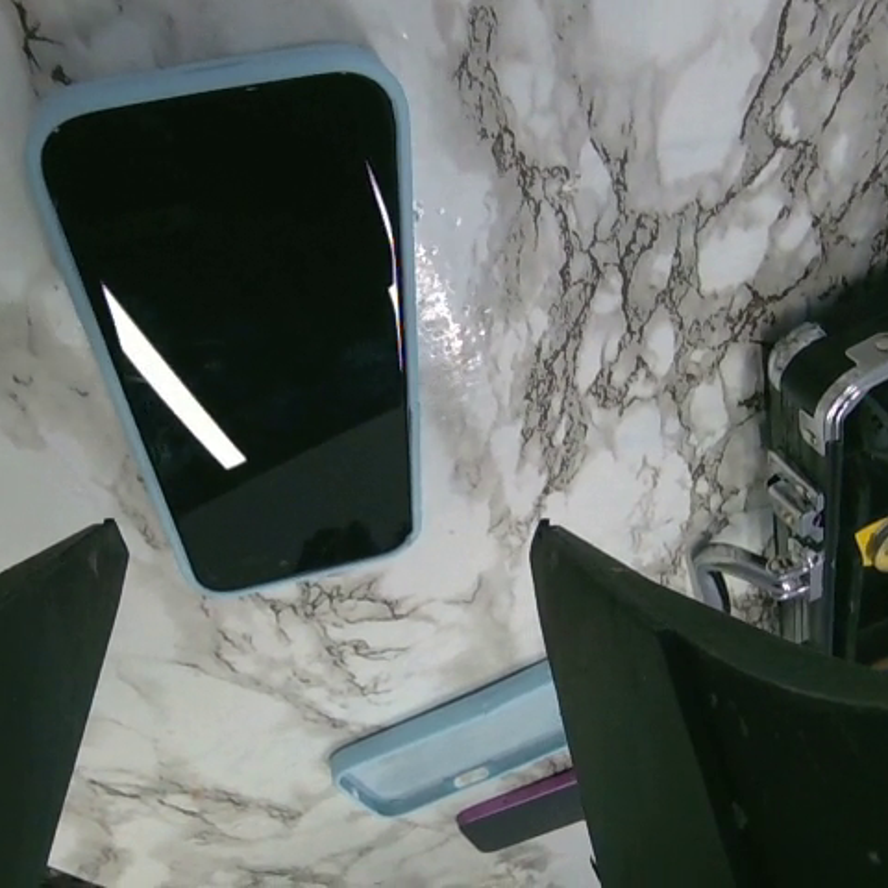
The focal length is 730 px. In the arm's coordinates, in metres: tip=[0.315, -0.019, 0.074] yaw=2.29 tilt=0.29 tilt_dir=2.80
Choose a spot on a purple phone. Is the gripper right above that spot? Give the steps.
Purple phone: pixel (542, 805)
Where the gripper would land: (283, 405)
Error right in the picture ≈ 0.132 m
Error up in the picture ≈ -0.336 m
Picture right, in the arm's axes = (cos(yaw), sin(yaw)) = (cos(2.29), sin(2.29)) = (-0.659, 0.752)
Picture up, in the arm's axes = (-sin(yaw), cos(yaw)) = (-0.752, -0.659)
Move = error right × picture right + error up × picture up = 0.132 × (-0.659, 0.752) + (-0.336) × (-0.752, -0.659) = (0.166, 0.321) m
New position = tip + move = (0.315, -0.019) + (0.166, 0.321) = (0.481, 0.302) m
Length of the move = √(0.166² + 0.321²) = 0.361 m
Lined up (within 0.02 m)? 0.361 ≥ 0.02, so no
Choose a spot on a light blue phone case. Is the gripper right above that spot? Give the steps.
Light blue phone case: pixel (78, 100)
Where the gripper would land: (283, 405)
Error right in the picture ≈ -0.032 m
Error up in the picture ≈ 0.076 m
Picture right, in the arm's axes = (cos(yaw), sin(yaw)) = (cos(2.29), sin(2.29)) = (-0.659, 0.752)
Picture up, in the arm's axes = (-sin(yaw), cos(yaw)) = (-0.752, -0.659)
Move = error right × picture right + error up × picture up = -0.032 × (-0.659, 0.752) + 0.076 × (-0.752, -0.659) = (-0.036, -0.074) m
New position = tip + move = (0.315, -0.019) + (-0.036, -0.074) = (0.279, -0.093) m
Length of the move = √((-0.036)² + (-0.074)²) = 0.082 m
Lined up (within 0.02 m)? 0.082 ≥ 0.02, so no
